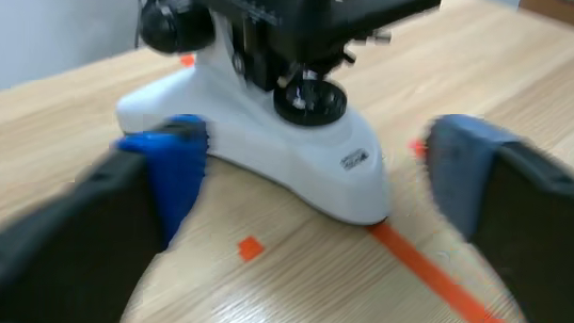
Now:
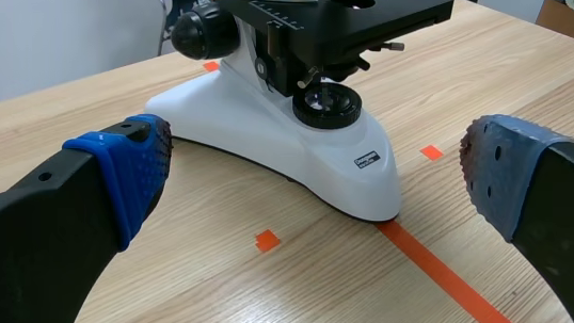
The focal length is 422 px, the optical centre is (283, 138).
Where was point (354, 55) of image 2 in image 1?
[338, 49]
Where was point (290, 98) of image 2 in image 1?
[271, 96]
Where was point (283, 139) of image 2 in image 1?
[264, 139]
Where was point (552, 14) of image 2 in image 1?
[533, 0]
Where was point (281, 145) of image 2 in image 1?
[262, 146]
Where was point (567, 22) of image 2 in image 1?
[548, 9]
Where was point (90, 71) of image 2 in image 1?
[64, 67]
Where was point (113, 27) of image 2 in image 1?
[86, 19]
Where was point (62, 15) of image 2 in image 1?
[31, 8]
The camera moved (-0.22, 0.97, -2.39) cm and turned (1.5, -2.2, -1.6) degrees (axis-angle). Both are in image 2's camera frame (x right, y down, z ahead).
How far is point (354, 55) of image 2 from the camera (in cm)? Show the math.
In image 1: (338, 49)
Lens distortion: small
With the camera's turn undone = (338, 49) rotated by (-1.5, 2.2, 1.6) degrees = (357, 62)
Disparity in y = 62 − 55 = 7 px, too small to triangulate
Depth ≈ 28.8 cm
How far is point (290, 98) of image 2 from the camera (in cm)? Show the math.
In image 1: (271, 96)
Lens distortion: small
With the camera's turn undone = (271, 96) rotated by (-1.5, 2.2, 1.6) degrees = (288, 107)
Disparity in y = 107 − 98 = 9 px, too small to triangulate
Depth ≈ 40.4 cm
